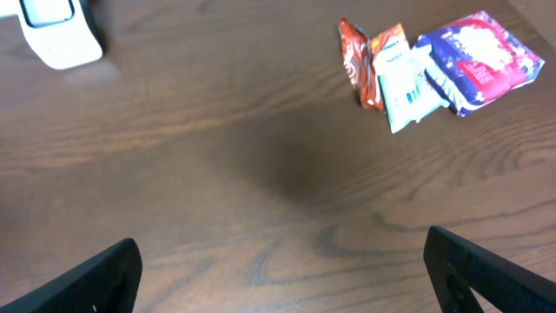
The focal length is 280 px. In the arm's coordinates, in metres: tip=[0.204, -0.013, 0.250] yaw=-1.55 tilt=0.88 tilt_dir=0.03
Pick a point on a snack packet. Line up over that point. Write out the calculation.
Snack packet: pixel (356, 52)
Going straight down, the gripper lands at: (279, 283)
Offset right in the picture ~ 0.123 m
Offset up in the picture ~ 0.332 m
Picture right, in the arm's axes = (cos(yaw), sin(yaw)) = (cos(-1.55), sin(-1.55)) = (0.021, -1.000)
Picture up, in the arm's axes = (-sin(yaw), cos(yaw)) = (1.000, 0.021)
Move = offset right * picture right + offset up * picture up = 0.123 * (0.021, -1.000) + 0.332 * (1.000, 0.021) = (0.335, -0.116) m
New position = tip + move = (0.204, -0.013) + (0.335, -0.116) = (0.539, -0.129) m
Distance to move = sqrt(0.335**2 + (-0.116)**2) = 0.355 m
Lined up before the move (within 0.02 m)? 0.355 >= 0.02, so no
